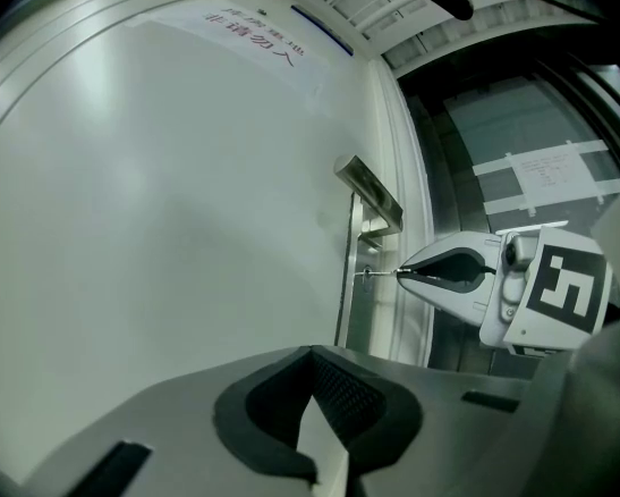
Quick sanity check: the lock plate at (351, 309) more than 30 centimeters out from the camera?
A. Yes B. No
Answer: B.
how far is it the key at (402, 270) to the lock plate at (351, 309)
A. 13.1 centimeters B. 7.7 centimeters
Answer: B.
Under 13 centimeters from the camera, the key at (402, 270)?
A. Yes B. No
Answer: B.
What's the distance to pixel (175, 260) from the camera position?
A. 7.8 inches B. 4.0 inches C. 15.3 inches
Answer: B.
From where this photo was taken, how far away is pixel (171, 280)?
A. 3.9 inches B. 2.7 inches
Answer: A.
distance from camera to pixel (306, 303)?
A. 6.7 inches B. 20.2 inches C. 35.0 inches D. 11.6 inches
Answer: A.
